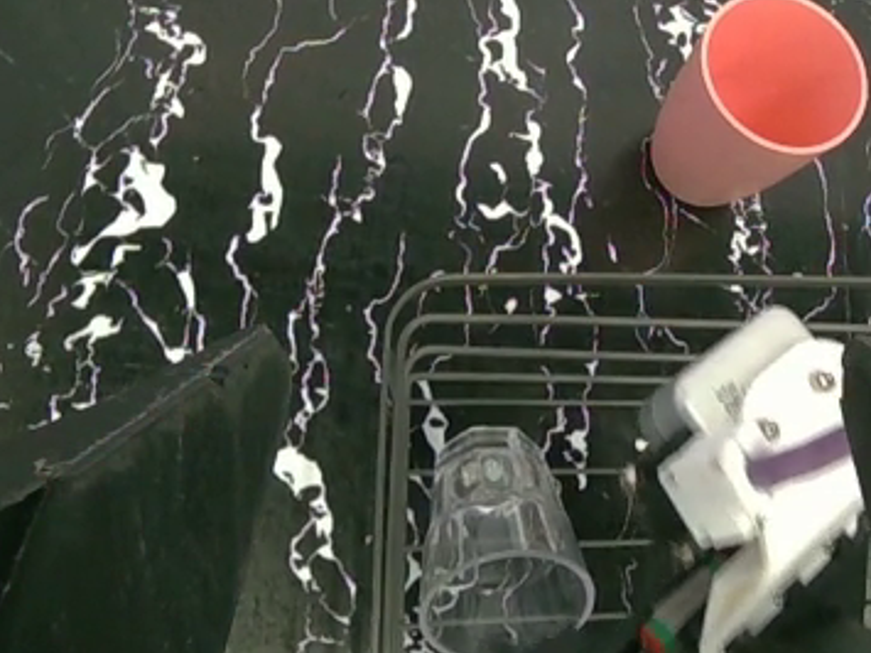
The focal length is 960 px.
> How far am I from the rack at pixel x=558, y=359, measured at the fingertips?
31.0 centimeters
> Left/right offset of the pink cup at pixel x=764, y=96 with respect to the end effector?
9.1 centimeters right
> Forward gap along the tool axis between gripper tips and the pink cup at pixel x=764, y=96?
27.8 centimeters
